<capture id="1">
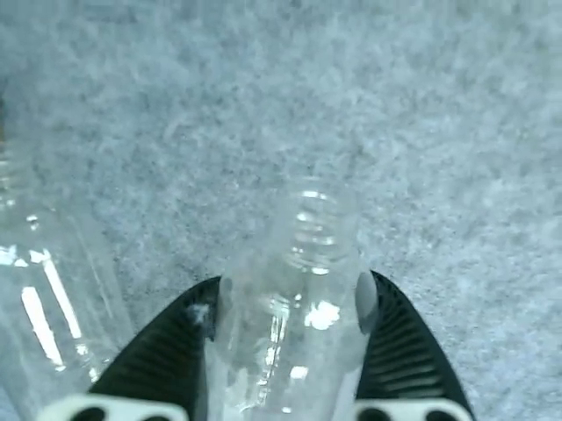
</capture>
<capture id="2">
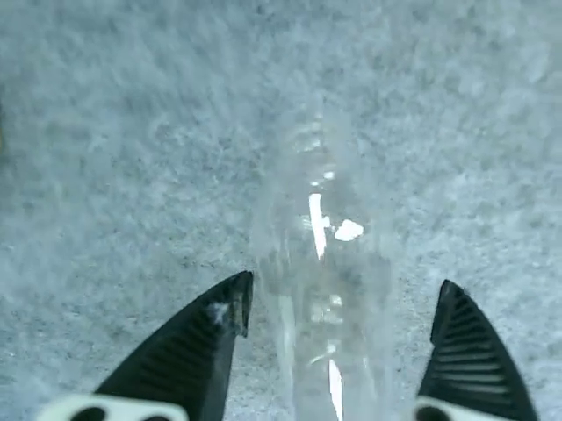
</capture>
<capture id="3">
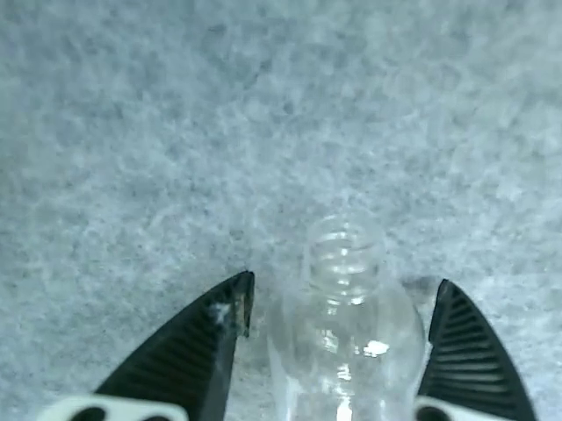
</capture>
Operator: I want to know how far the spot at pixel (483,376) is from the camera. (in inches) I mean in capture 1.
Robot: 6.1 inches.
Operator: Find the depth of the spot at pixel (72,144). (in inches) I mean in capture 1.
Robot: 4.9 inches.
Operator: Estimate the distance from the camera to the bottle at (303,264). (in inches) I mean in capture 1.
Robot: 5.1 inches.
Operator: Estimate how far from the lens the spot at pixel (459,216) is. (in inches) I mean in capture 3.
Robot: 4.4 inches.
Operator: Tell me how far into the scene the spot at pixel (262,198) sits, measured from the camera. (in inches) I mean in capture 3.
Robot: 4.4 inches.
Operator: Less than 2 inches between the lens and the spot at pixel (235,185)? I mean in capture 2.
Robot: No.
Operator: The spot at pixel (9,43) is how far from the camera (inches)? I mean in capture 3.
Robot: 3.9 inches.
